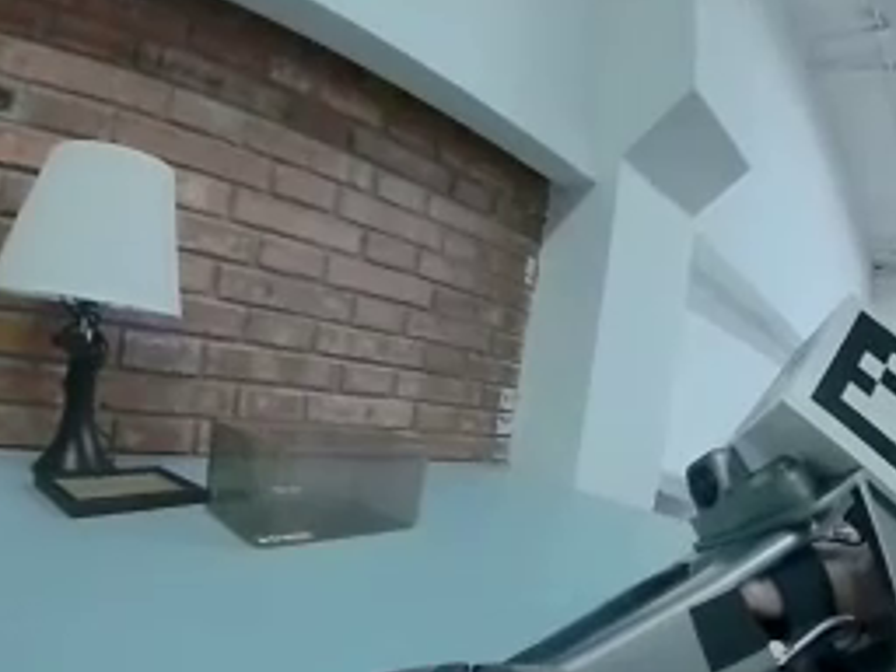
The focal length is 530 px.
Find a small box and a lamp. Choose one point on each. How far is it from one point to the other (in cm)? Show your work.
Small box: pixel (285, 488), depth ≈ 46.1 cm
Lamp: pixel (89, 243), depth ≈ 43.8 cm
Gap in the image plane ≈ 31.4 cm
Depth gap = 46.1 - 43.8 = 2.3 cm
Total distance = √(gap in the image plane² + depth gap²) = √(31.4² + 2.3²) = 31.5 cm
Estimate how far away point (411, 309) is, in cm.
98.9
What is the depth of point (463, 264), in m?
1.070
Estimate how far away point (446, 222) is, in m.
1.015
